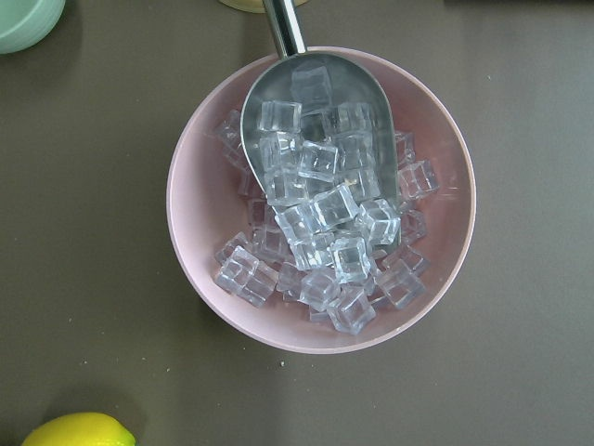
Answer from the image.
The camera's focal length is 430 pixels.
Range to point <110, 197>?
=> Roughly 0.38 m.
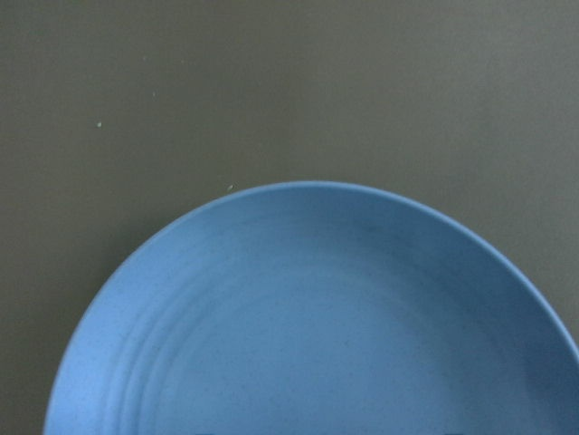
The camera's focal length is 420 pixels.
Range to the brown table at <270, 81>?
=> Roughly 0.23 m.
